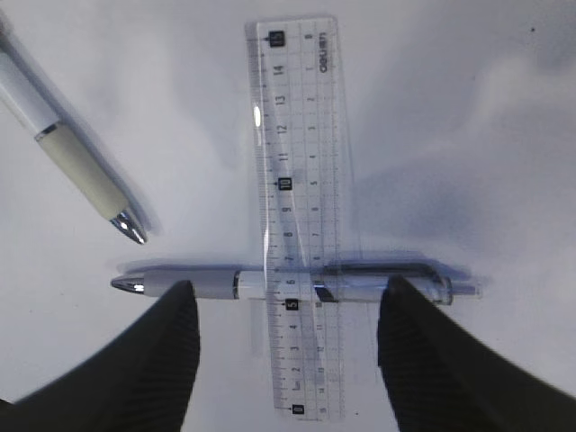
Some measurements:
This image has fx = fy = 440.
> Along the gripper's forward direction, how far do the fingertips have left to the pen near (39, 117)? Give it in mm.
Looks like 63 mm.
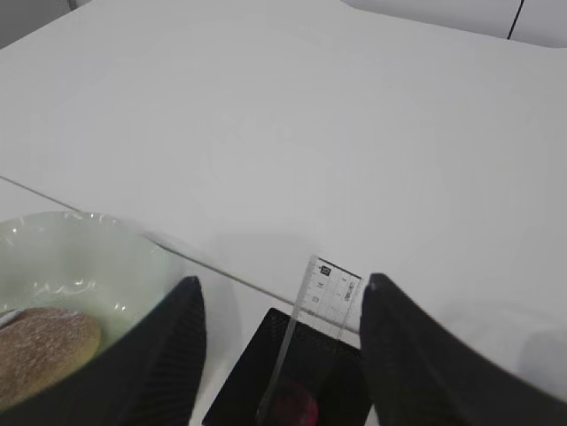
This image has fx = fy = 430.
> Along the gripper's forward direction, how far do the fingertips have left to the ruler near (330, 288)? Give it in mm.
Looks like 86 mm.
